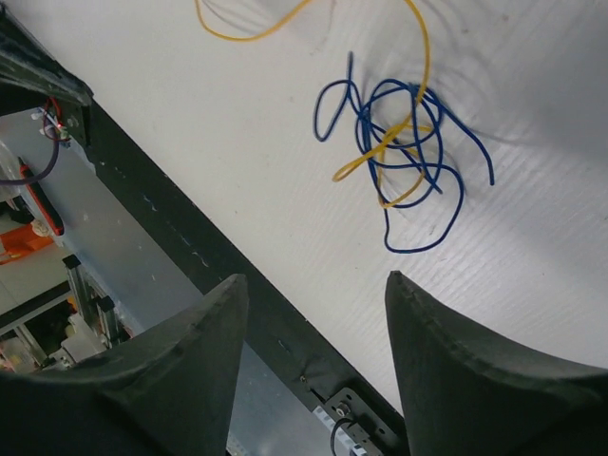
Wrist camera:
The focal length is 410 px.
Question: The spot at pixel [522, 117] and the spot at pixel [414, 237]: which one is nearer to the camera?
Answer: The spot at pixel [522, 117]

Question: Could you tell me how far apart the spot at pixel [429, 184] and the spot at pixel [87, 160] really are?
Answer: About 48.9 centimetres

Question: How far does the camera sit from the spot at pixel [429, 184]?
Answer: About 21.3 centimetres

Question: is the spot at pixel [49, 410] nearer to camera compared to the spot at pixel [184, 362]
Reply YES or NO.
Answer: YES

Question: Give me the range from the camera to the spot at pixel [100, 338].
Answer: About 102.8 centimetres

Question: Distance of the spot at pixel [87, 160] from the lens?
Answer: About 54.8 centimetres

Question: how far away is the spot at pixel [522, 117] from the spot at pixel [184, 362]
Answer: About 16.2 centimetres

